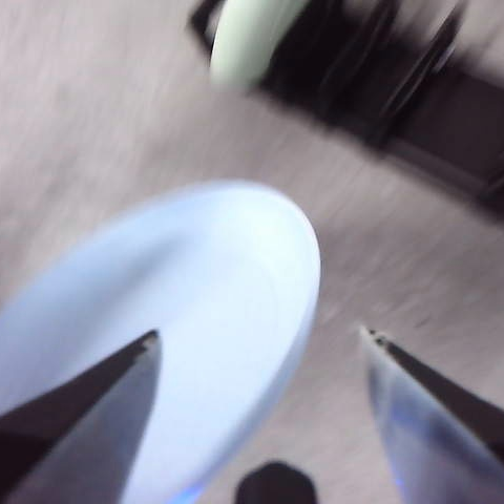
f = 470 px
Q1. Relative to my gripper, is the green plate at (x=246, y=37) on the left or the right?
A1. Left

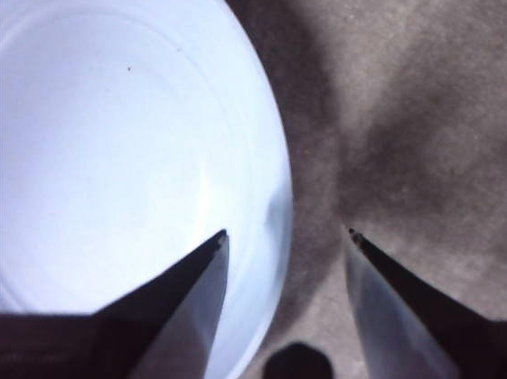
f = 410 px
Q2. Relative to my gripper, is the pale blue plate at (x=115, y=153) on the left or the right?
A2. Left

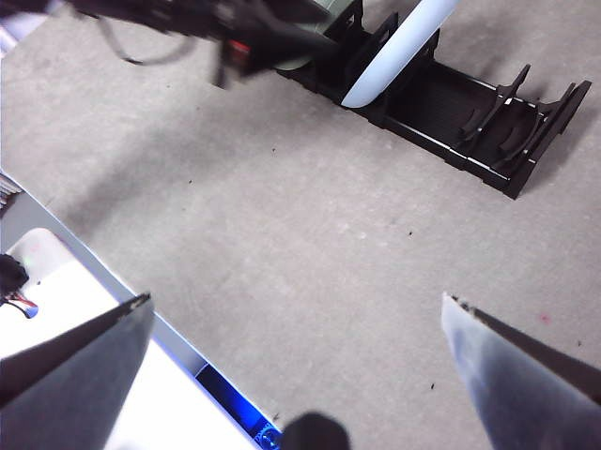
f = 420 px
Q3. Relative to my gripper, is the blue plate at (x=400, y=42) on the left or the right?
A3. Right

